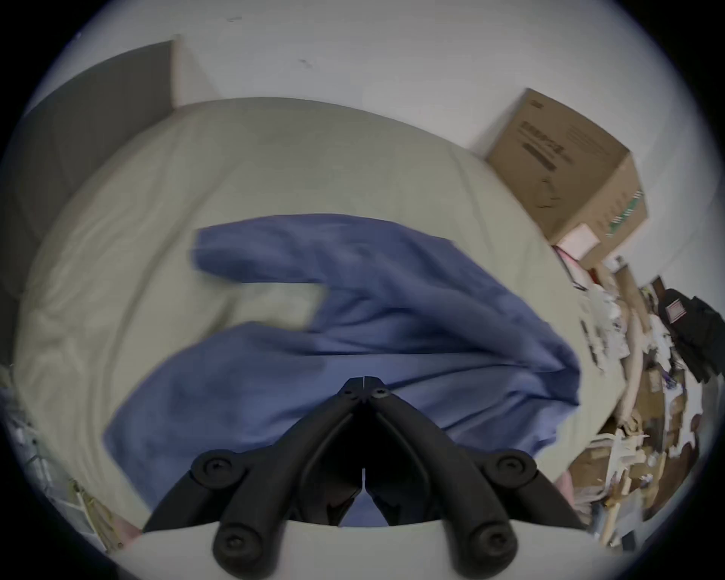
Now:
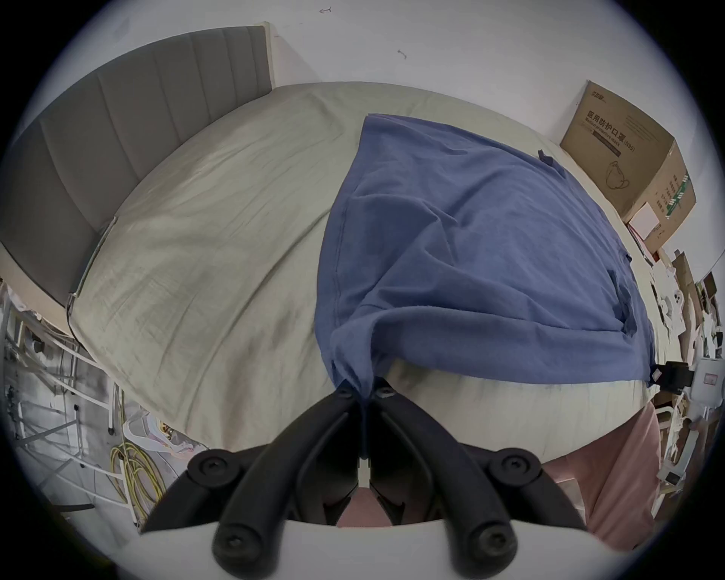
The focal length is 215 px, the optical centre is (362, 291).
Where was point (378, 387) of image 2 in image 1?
on the gripper
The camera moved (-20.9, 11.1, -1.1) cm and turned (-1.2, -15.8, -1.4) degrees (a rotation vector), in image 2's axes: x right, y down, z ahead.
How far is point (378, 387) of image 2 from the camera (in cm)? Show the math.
In image 1: it moves with the camera, so can't triangulate
Estimated depth ≈ 9.1 cm
